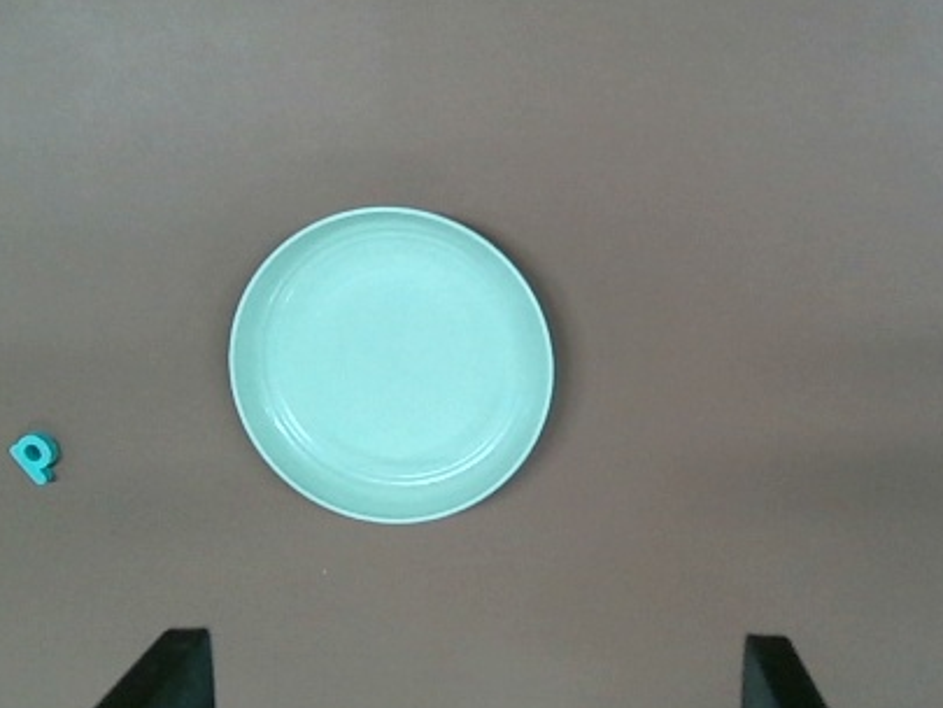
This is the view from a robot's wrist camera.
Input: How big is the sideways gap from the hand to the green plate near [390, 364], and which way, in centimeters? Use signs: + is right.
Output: -8
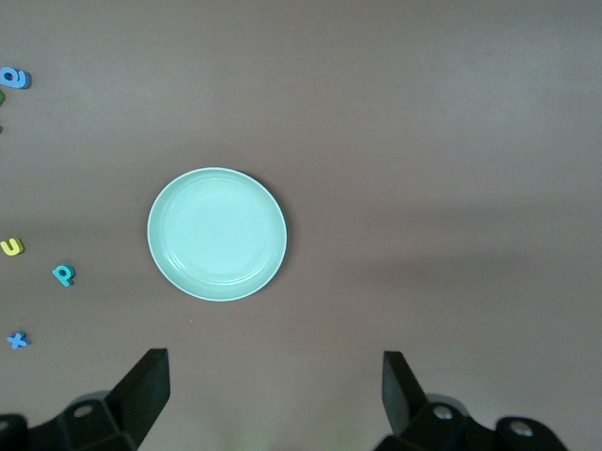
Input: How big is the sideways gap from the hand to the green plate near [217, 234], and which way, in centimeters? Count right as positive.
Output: -11
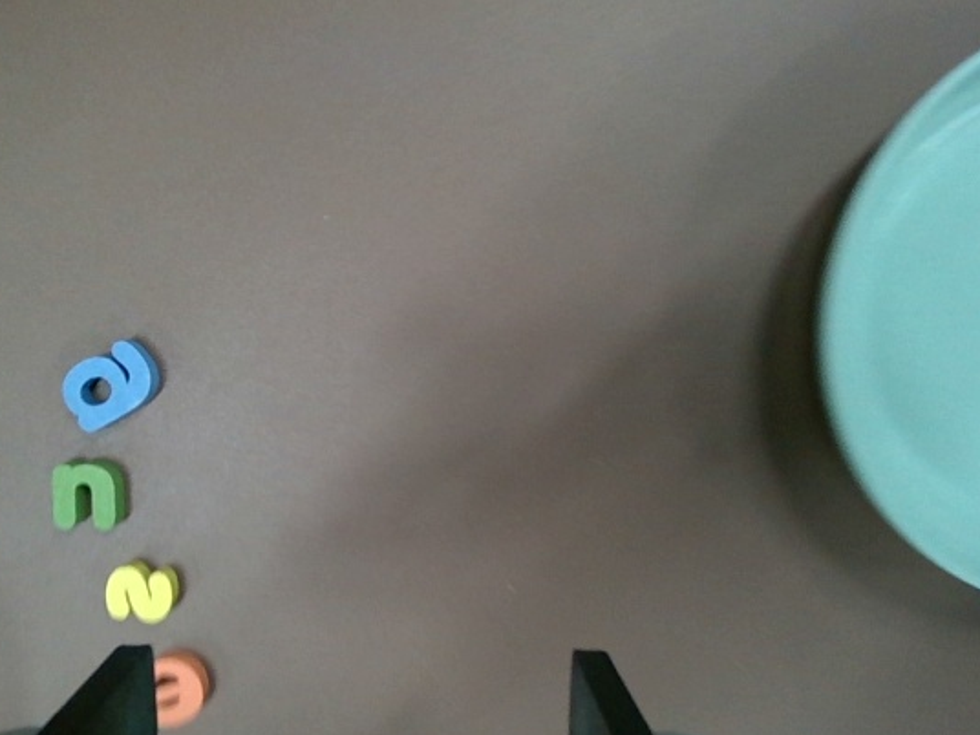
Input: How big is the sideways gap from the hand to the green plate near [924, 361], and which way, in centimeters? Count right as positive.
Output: +19
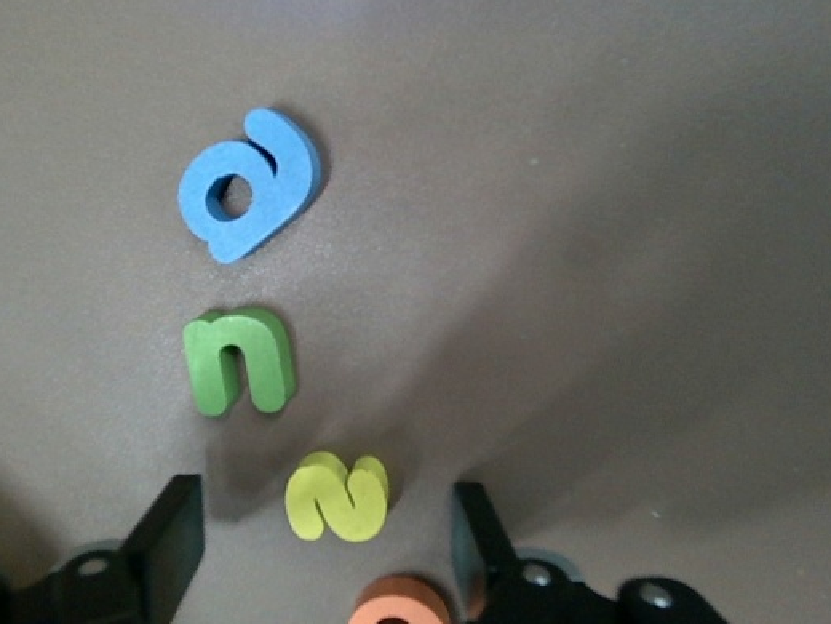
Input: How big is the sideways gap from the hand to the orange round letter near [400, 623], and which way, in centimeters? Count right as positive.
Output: +2
